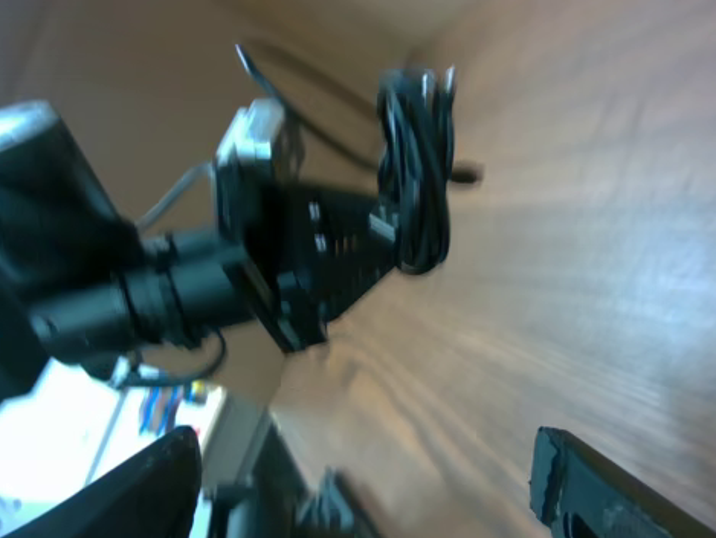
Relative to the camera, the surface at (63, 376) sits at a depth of 2.238 m.
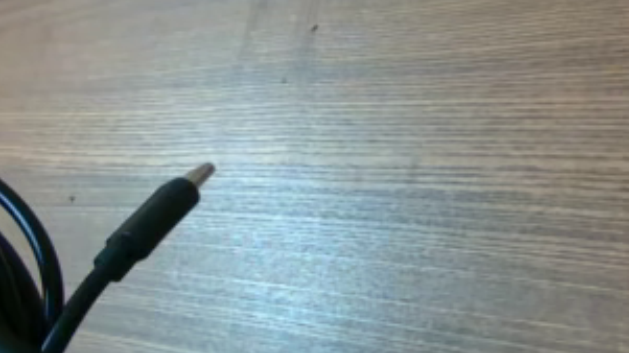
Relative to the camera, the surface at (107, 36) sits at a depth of 0.407 m.
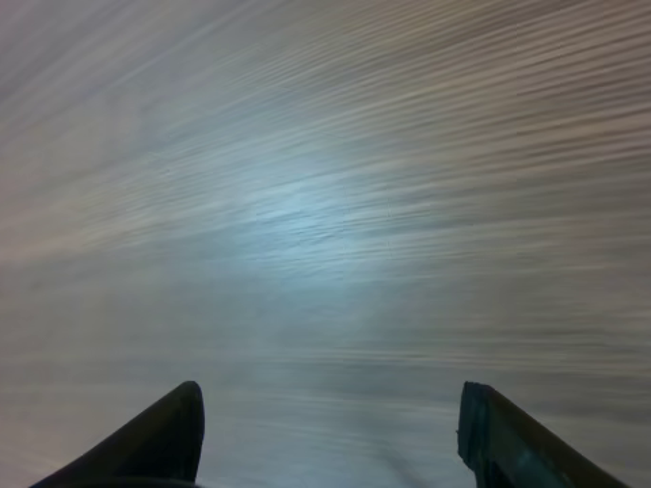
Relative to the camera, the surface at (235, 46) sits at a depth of 0.228 m.
